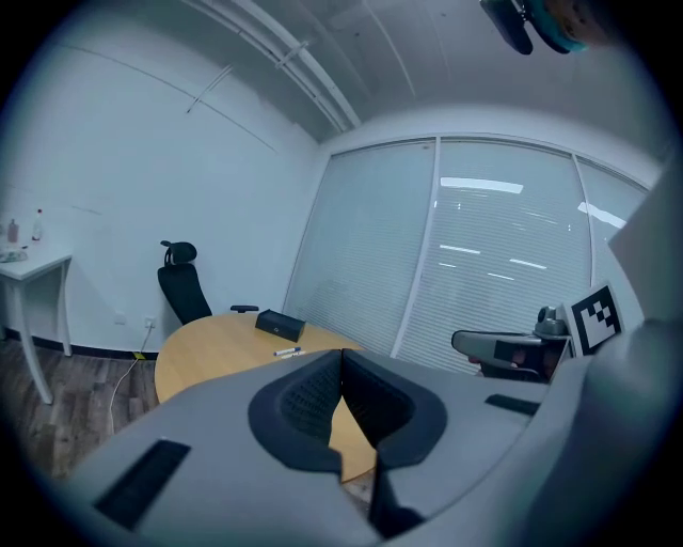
* **line length the spot at (399,378) to the spot at (483,341) (metres):** 0.14
* **direct distance the spot at (363,361)–the spot at (313,372) (metres):** 0.03
* **depth at the spot at (375,396) (metres):** 0.07
* **more remote of the spot at (396,386) and the spot at (363,361):** spot at (363,361)
* **the spot at (483,341)/the spot at (403,383) farther from lens:** spot at (483,341)
* **depth to the spot at (313,372) (metres):** 0.08
